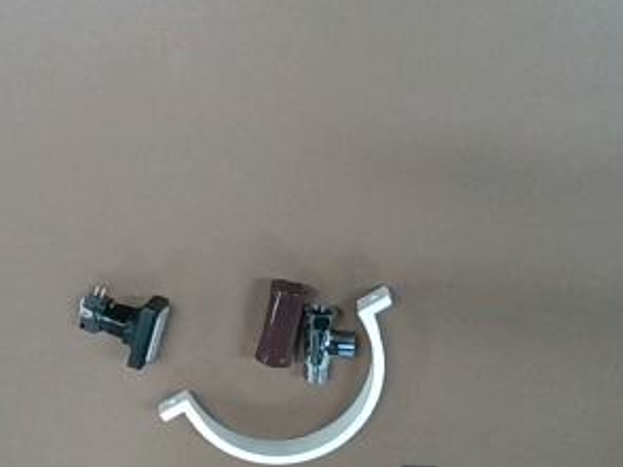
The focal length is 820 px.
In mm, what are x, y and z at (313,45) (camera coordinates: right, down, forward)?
(0, -135, 585)

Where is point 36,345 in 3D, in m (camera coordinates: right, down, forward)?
(-0.217, 0.088, 0.629)

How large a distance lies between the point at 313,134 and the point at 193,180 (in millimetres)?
95

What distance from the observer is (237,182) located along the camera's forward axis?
1.991 ft

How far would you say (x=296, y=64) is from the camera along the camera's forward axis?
58.8 cm

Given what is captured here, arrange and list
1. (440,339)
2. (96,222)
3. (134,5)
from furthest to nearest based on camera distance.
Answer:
1. (440,339)
2. (96,222)
3. (134,5)

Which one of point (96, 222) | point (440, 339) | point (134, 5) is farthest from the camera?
point (440, 339)

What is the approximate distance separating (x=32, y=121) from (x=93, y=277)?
128 millimetres

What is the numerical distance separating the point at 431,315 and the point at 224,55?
0.823 feet

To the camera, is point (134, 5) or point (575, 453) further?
point (575, 453)

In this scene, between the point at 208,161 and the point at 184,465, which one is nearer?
the point at 208,161

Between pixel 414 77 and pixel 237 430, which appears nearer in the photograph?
pixel 414 77

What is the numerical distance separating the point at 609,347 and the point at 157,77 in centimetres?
39.9

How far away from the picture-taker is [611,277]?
0.645m

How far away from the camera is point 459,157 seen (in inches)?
24.15

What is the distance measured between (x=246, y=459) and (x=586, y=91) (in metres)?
0.380

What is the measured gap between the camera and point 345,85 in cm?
59.4

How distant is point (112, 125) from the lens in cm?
59.0

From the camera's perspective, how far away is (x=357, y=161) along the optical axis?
60.9cm

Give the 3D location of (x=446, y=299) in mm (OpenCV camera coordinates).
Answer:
(100, 49, 640)

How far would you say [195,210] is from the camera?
61.0 centimetres

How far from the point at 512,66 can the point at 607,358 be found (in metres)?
0.237

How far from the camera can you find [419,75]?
0.596 m
